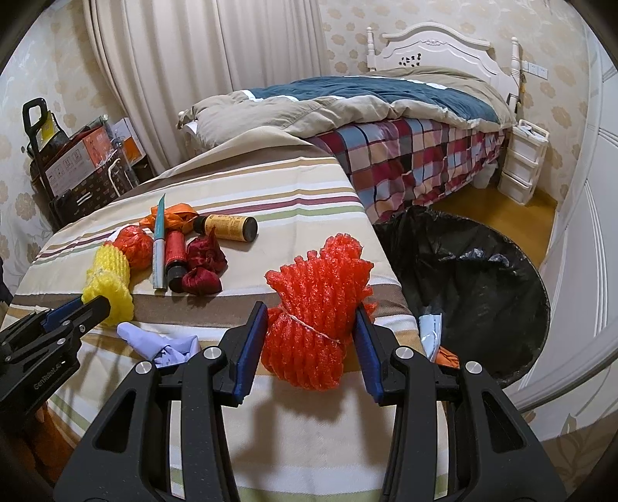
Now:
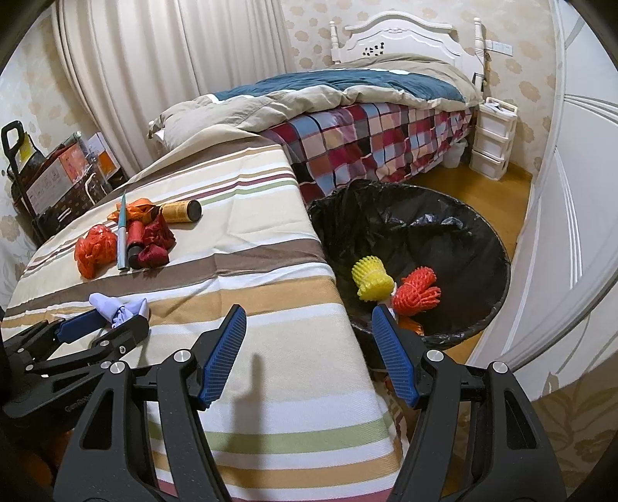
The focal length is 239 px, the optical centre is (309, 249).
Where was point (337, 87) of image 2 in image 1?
[385, 99]
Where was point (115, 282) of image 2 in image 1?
[149, 303]
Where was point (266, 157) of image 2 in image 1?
[325, 172]
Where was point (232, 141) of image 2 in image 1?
[282, 147]
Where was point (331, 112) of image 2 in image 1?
[378, 125]
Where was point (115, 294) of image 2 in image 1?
[151, 320]
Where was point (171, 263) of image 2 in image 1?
[224, 292]
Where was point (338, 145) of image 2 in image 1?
[382, 159]
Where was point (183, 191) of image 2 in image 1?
[228, 199]
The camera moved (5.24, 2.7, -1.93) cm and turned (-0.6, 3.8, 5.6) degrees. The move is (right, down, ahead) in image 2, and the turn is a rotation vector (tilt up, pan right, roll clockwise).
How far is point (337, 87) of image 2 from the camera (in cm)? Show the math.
Match in image 1: (385, 99)
Lens distortion: too large to triangulate
Estimated depth ≈ 58.1 cm
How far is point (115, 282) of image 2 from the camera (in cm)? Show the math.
Match in image 1: (149, 303)
Lens distortion: too large to triangulate
Estimated depth ≈ 18.8 cm
